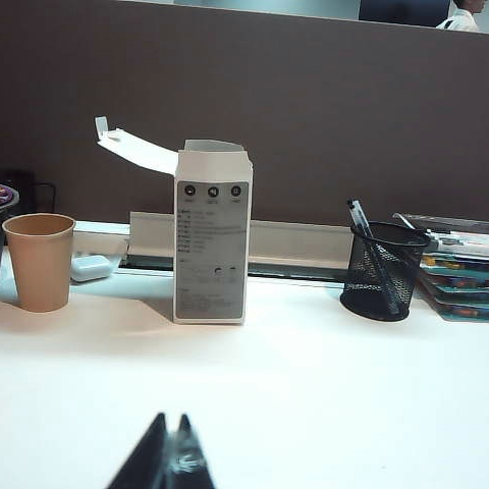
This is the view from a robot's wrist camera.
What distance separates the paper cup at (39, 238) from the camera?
47.5 centimeters
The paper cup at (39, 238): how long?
11.2 centimeters
